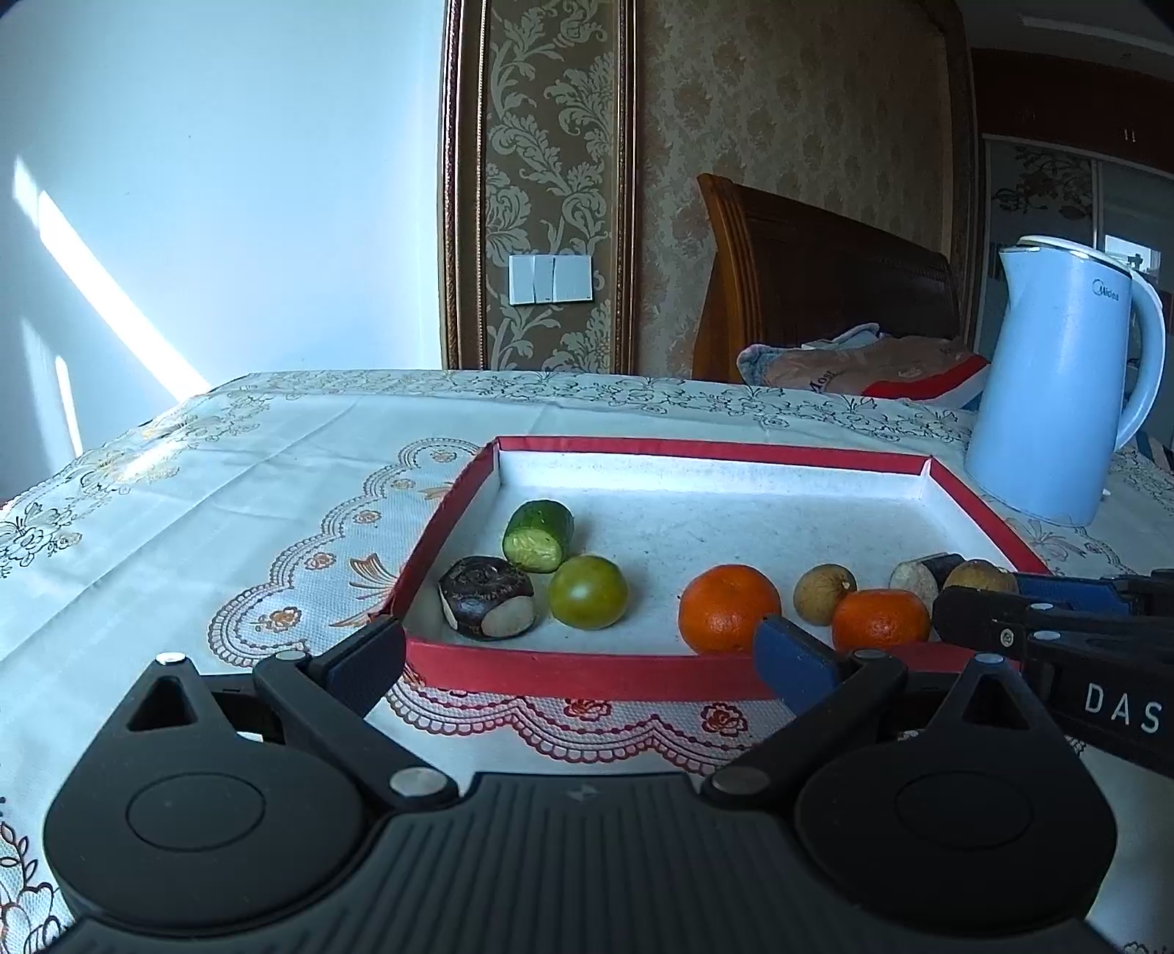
[request] Would cropping away the left half of the photo leave the small tan round fruit at pixel (823,593) in it?
[reply] yes
[request] Suppose a robot labels objects in order along a horizontal pass, and the green tomato-like fruit at pixel (587,591) gets a later label than the small tan round fruit at pixel (823,593). Did it start at the left or right?
[reply] right
